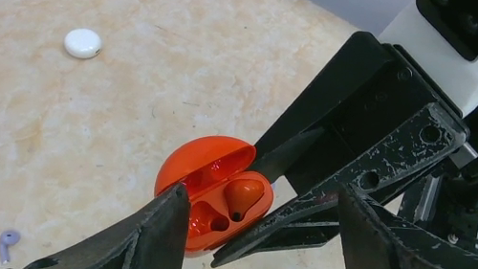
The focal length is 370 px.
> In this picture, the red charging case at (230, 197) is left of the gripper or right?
Left, as far as I can tell.
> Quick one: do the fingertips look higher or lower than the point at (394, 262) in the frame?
In the frame, the fingertips appear higher than the point at (394, 262).
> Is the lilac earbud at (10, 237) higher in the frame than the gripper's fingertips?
No.
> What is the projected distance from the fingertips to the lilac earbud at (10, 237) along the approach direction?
8.7 cm or so.
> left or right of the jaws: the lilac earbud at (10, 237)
The lilac earbud at (10, 237)? left.
